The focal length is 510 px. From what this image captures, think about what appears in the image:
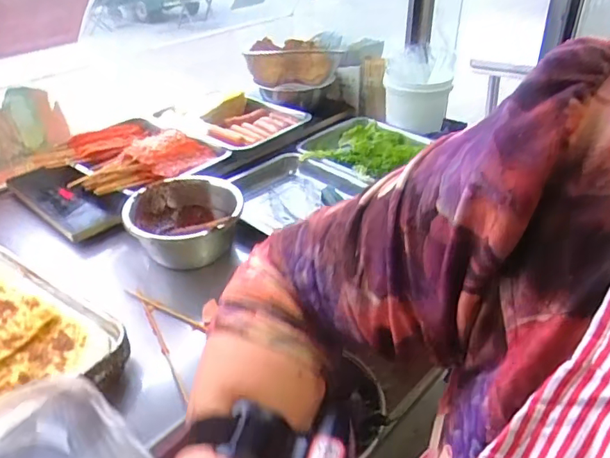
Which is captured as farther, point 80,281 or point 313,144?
point 313,144

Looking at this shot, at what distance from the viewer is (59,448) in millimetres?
457

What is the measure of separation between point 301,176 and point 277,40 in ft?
3.12

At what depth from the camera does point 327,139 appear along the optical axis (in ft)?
4.07

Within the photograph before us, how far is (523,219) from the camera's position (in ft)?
0.69

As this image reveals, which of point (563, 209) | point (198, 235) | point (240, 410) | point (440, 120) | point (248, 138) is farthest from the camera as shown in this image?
point (440, 120)

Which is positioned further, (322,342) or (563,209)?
(322,342)

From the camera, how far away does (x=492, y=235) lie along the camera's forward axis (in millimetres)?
218

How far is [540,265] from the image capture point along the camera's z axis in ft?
0.70

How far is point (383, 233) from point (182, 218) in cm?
72.0

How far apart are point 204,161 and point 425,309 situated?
2.837 feet

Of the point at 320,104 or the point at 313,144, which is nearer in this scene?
the point at 313,144

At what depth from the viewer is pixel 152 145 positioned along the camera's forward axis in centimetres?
104.3

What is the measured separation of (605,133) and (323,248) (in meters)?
0.17

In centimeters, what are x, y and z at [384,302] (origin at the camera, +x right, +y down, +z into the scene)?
(4.6, 4.2, 29.1)

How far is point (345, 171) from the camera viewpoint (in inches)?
42.24

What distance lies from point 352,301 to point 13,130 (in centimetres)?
103.1

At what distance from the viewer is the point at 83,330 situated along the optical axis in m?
0.69

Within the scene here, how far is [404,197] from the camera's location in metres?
0.27

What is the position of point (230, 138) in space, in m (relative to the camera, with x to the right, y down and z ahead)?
(-0.167, -0.204, 1.151)

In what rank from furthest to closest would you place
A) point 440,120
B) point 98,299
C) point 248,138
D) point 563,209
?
point 440,120
point 248,138
point 98,299
point 563,209

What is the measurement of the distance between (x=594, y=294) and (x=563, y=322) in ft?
0.05

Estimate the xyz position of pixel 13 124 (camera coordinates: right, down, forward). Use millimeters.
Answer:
(-610, -219, 1066)
